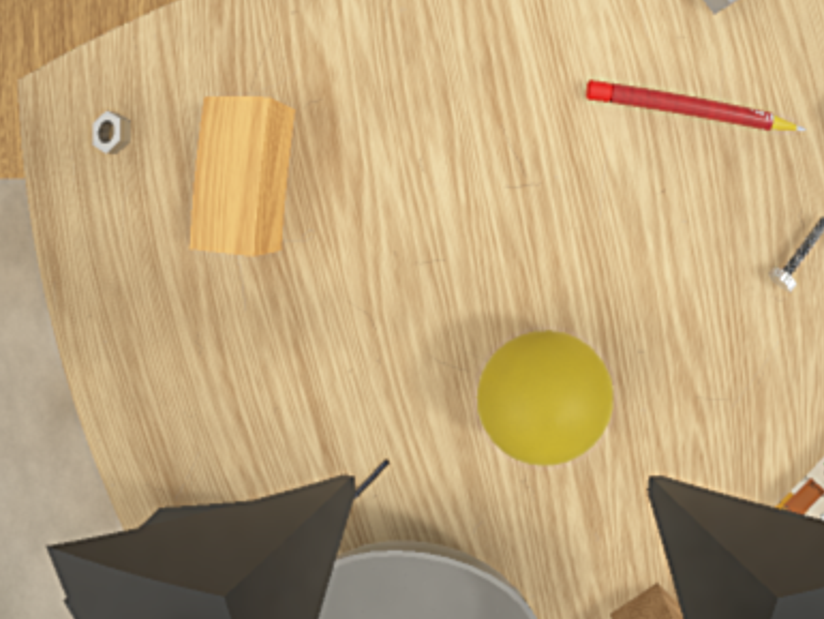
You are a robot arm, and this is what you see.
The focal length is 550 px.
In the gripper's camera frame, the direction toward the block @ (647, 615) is down.
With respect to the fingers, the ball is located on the right.
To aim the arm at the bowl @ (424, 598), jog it 4.1 centimetres left and 14.7 centimetres down.
